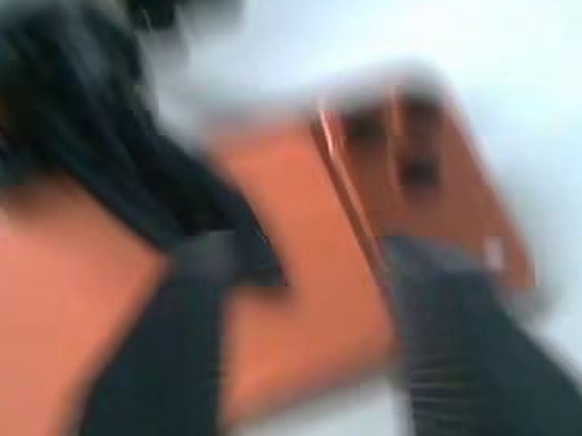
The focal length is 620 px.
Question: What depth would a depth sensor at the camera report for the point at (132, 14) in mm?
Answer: 176 millimeters

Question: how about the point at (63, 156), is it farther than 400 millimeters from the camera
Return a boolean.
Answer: false

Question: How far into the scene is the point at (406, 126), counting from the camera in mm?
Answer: 183 millimeters

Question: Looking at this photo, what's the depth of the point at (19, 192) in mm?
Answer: 175 millimeters

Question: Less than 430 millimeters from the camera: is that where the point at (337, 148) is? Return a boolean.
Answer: true

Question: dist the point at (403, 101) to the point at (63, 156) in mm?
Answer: 98 millimeters

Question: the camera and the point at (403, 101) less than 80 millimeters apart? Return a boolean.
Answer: false

